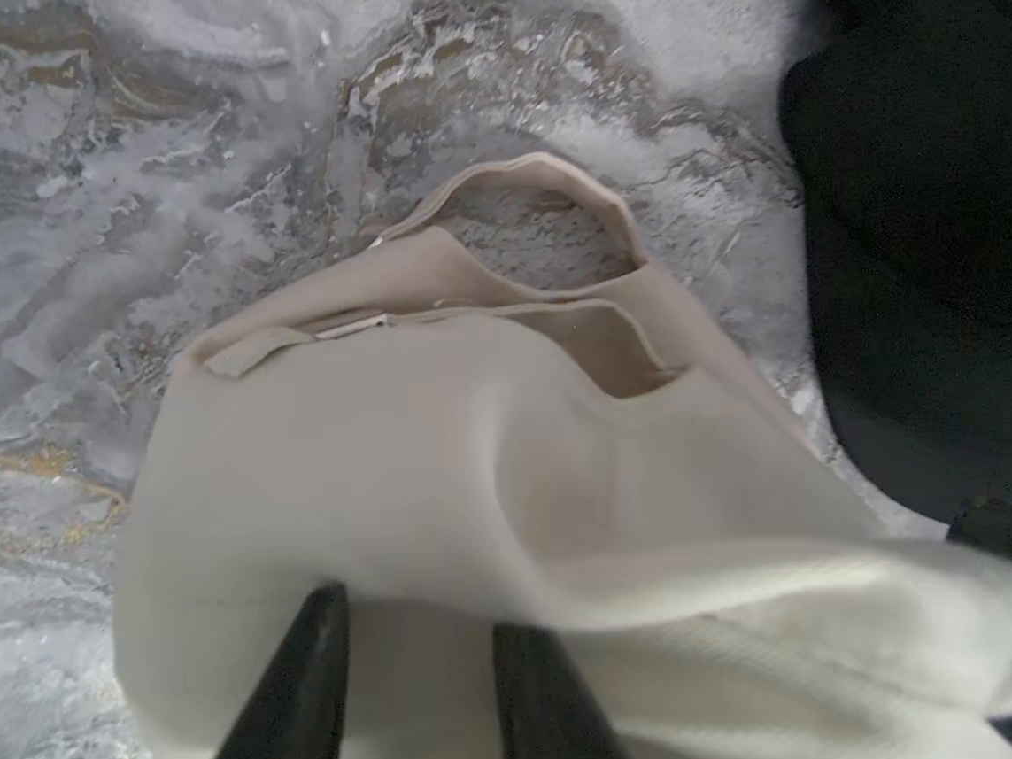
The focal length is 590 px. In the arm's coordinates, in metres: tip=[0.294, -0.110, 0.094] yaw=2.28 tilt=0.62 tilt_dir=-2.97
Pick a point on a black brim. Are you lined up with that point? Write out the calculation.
Black brim: at (959, 413)
Where the gripper would land if lowered vertically: (424, 627)
Offset right in the image ~ 0.263 m
Offset up in the image ~ 0.012 m
Image right, in the arm's axes = (cos(yaw), sin(yaw)) = (cos(2.28), sin(2.28)) = (-0.651, 0.759)
Image up, in the arm's axes = (-sin(yaw), cos(yaw)) = (-0.759, -0.651)
Move = offset right * image right + offset up * image up = 0.263 * (-0.651, 0.759) + 0.012 * (-0.759, -0.651) = (-0.180, 0.192) m
New position = tip + move = (0.294, -0.110) + (-0.180, 0.192) = (0.114, 0.082) m
Length of the move = sqrt((-0.180)**2 + 0.192**2) = 0.263 m
Lined up (within 0.02 m)? 0.263 >= 0.02, so no
